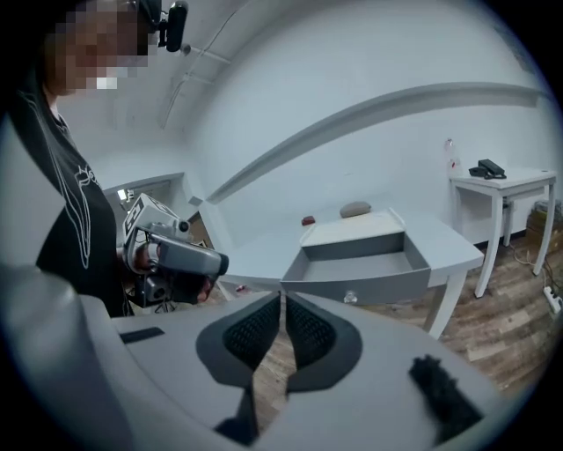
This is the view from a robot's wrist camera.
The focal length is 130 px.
Give an estimate of the distance between the spot at pixel x=297, y=208 and the drawer at x=361, y=263. If it isn't there, say 'NOT_FOUND'.
Answer: Approximately 1151 millimetres.
Farther one, the spot at pixel x=259, y=269 or the spot at pixel x=192, y=212?
Answer: The spot at pixel x=192, y=212 is further away.
